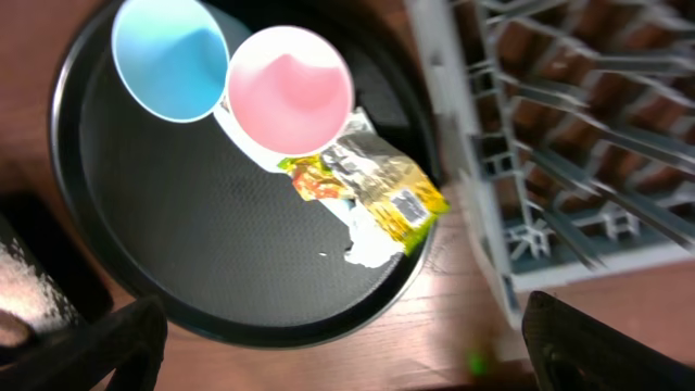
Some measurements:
### Vertically in the image, from the round black tray located at column 203, row 232 to the light-blue cup located at column 177, row 38: up or down?
[1] up
[2] down
1

### Looking at this image, if the gripper moves 30 cm forward, will the fingertips travel beyond the light-blue cup located at column 177, row 38?
[1] Yes
[2] No
1

### In the photo, does the round black tray located at column 203, row 232 need to be moved right or left to come in line with the stationary gripper?
[1] right
[2] left
1

### Will moving the gripper forward by 17 cm overshoot the round black tray located at column 203, row 232 at the fingertips?
[1] Yes
[2] No
2

### Which horizontal side of the light-blue cup located at column 177, row 38 does the robot's hand occupy in the photo?
[1] left
[2] right
2

